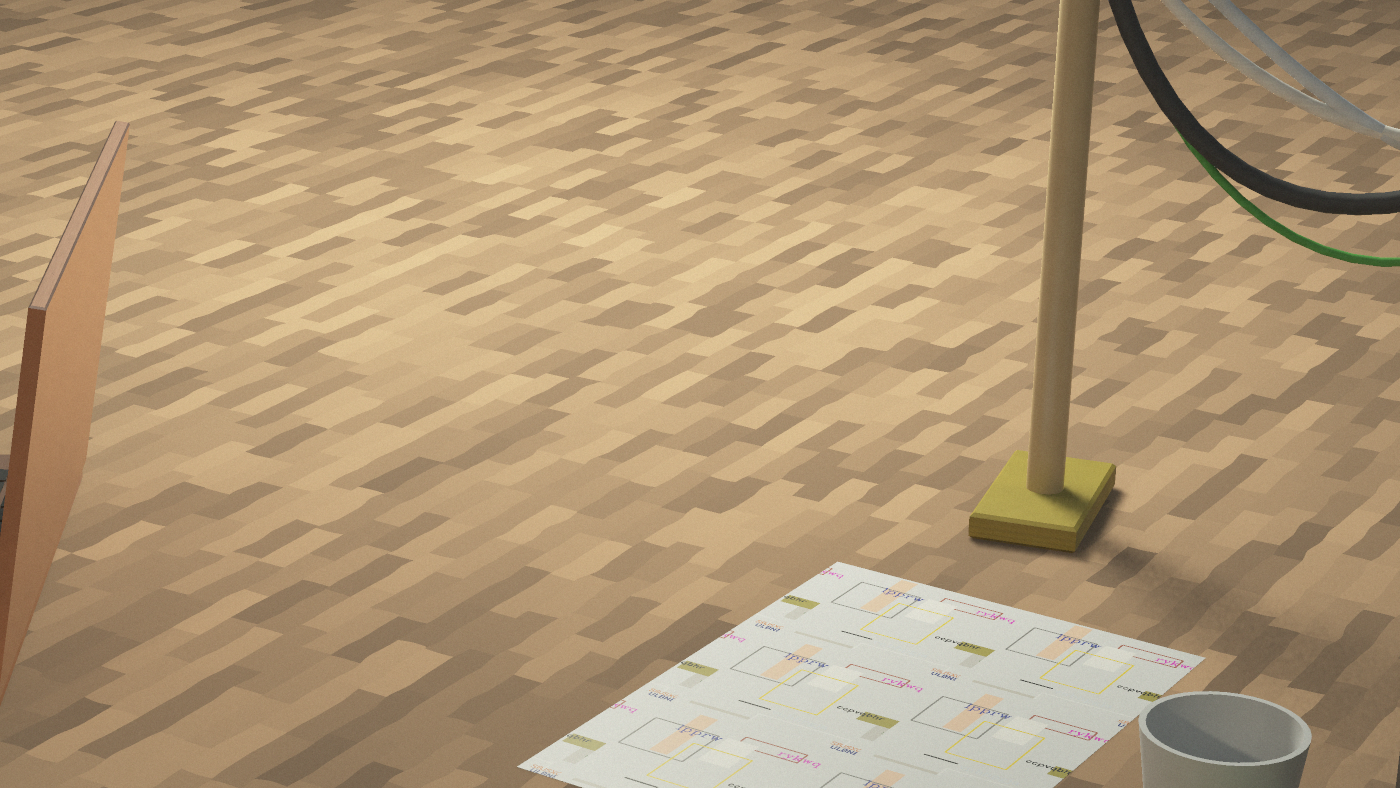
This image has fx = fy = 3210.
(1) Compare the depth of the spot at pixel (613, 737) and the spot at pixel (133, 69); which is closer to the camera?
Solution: spot at pixel (613, 737)
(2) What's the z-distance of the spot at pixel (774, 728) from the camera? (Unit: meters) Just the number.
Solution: 1.51
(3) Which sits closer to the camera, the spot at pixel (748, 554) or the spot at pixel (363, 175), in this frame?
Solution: spot at pixel (748, 554)
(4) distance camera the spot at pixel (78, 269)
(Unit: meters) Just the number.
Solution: 1.55
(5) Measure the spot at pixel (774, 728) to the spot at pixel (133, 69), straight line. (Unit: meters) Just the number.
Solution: 1.31
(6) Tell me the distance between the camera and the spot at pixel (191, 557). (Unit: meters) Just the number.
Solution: 1.68
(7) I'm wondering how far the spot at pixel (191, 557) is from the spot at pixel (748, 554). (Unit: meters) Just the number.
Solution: 0.29
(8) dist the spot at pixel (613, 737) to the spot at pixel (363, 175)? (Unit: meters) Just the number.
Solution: 0.95
